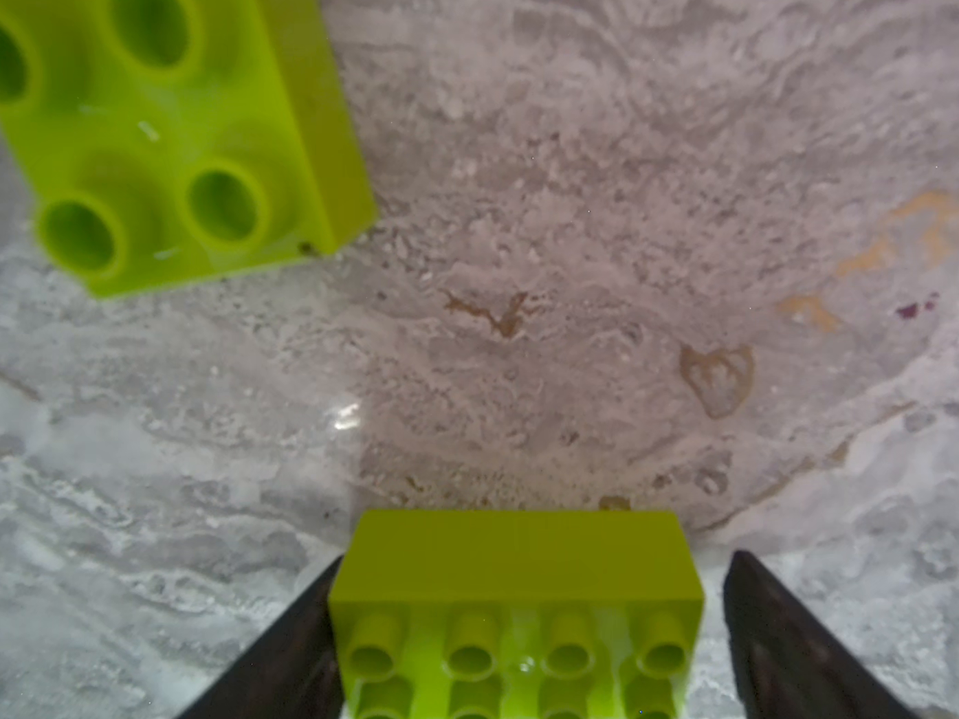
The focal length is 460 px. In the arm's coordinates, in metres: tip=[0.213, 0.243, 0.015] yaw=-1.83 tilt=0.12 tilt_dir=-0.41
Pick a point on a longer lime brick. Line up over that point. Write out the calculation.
Longer lime brick: at (519, 599)
Going straight down, the gripper lands at: (539, 581)
Gap right in the image ≈ -0.004 m
Gap up in the image ≈ 0.011 m (measured parallel to the ground, though from here the point appears below the landing spot)
Image right, in the arm's axes = (cos(yaw), sin(yaw)) = (cos(-1.83), sin(-1.83)) = (-0.256, -0.967)
Image up, in the arm's axes = (-sin(yaw), cos(yaw)) = (0.967, -0.256)
Move = gap right × image right + gap up × image up = -0.004 × (-0.256, -0.967) + 0.011 × (0.967, -0.256) = (0.012, 0.001) m
Target = tip + move = (0.213, 0.243) + (0.012, 0.001) = (0.225, 0.244) m
Length of the move = √(0.012² + 0.001²) = 0.012 m
Lined up already (within 0.02 m)? 0.012 < 0.02, so yes
